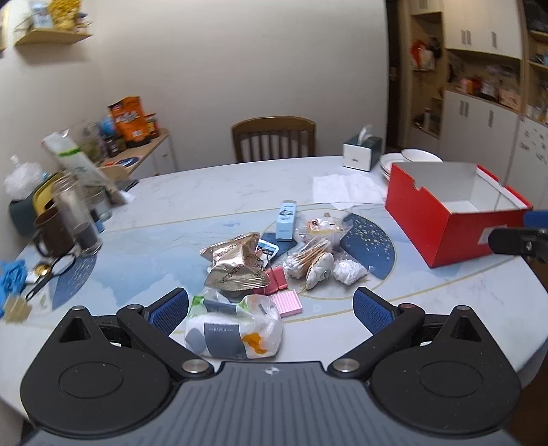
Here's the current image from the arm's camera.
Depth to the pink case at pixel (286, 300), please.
approx. 0.347 metres
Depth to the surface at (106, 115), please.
approx. 1.088 metres
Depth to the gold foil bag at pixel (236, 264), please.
approx. 0.337 metres
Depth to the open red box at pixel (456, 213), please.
approx. 0.304 metres
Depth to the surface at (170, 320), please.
approx. 0.107 metres
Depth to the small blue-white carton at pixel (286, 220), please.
approx. 0.462 metres
